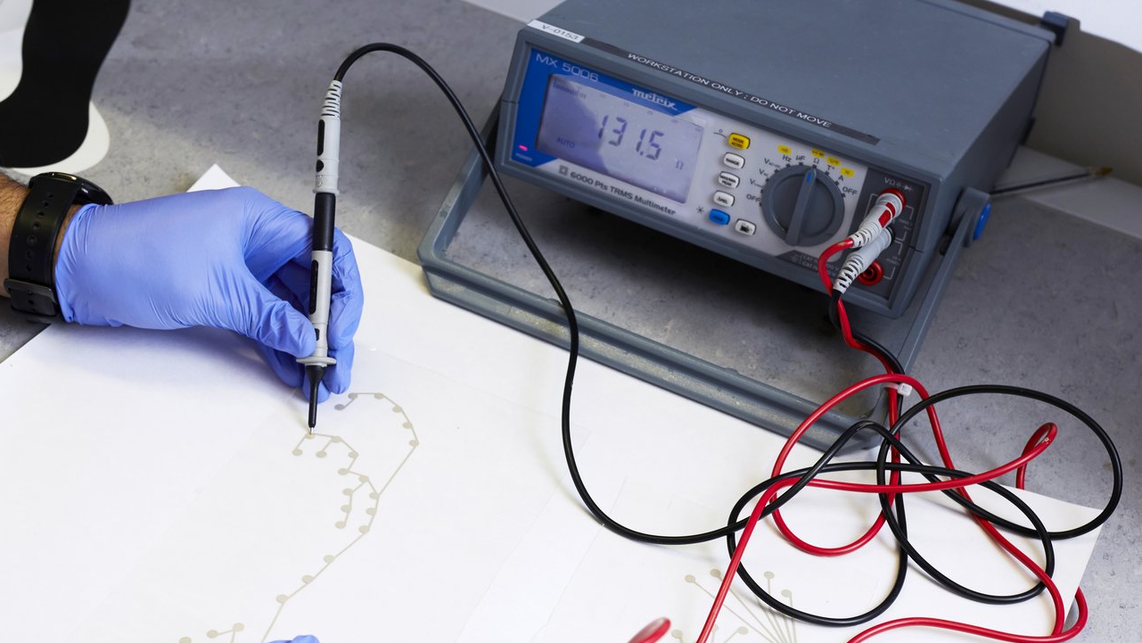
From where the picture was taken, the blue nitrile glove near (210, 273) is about 83.7 cm away.
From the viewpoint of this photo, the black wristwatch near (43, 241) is 84.9 cm away.
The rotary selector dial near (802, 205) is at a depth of 81.8 cm.
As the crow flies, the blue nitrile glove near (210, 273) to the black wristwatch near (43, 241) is 8.9 cm.
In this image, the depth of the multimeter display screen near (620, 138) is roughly 84.6 cm.
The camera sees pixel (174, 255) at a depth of 83.7 cm.
